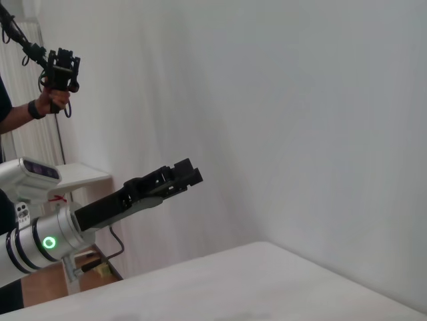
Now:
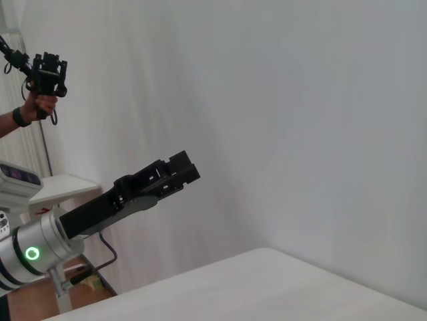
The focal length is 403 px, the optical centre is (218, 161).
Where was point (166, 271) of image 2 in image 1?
[171, 260]
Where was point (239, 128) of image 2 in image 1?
[243, 127]
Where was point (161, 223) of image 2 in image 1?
[167, 214]
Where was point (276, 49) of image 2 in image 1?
[278, 55]
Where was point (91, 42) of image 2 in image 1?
[105, 36]
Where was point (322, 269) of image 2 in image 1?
[315, 263]
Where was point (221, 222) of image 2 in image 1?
[223, 216]
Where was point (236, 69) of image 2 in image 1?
[241, 71]
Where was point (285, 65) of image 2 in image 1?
[286, 71]
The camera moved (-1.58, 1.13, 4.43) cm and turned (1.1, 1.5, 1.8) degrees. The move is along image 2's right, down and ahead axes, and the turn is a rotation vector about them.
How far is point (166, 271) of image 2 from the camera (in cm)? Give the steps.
Match in image 1: (171, 260)
Lens distortion: small
Corrected for the turn = (171, 260) rotated by (-1.1, -1.5, -1.8) degrees = (163, 270)
Parallax in x = 163 - 166 = -3 px, too small to triangulate
Depth by eye ≈ 136.5 cm
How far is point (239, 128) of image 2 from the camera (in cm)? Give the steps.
Match in image 1: (243, 127)
Lens distortion: small
Corrected for the turn = (243, 127) rotated by (-1.1, -1.5, -1.8) degrees = (231, 134)
Parallax in x = 231 - 239 = -8 px, too small to triangulate
Depth by eye ≈ 83.4 cm
